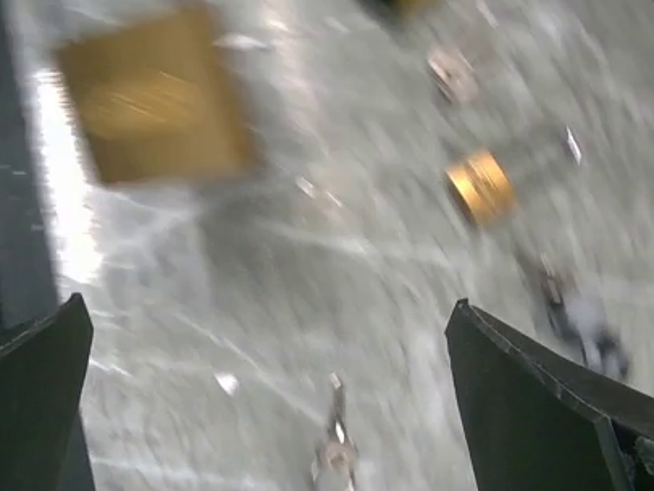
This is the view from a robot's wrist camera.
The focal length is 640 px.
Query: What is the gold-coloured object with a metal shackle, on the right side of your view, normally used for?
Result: It is used to lock things such as gates, lockers or chests.
Query: What depth would a depth sensor at the camera report for the likely key at x=331, y=459?
Result: ~0.314m.
Query: i need the depth for the spot at pixel x=55, y=336
Result: ~0.128m.
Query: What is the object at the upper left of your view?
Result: A brown, box-like object
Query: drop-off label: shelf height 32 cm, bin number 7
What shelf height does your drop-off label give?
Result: The label gives a shelf height of 32 cm.
Query: Depth estimate for the point at x=196, y=286, please.
Result: ~0.317m.
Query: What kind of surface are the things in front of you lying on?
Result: A shiny grey surface with pale streaks
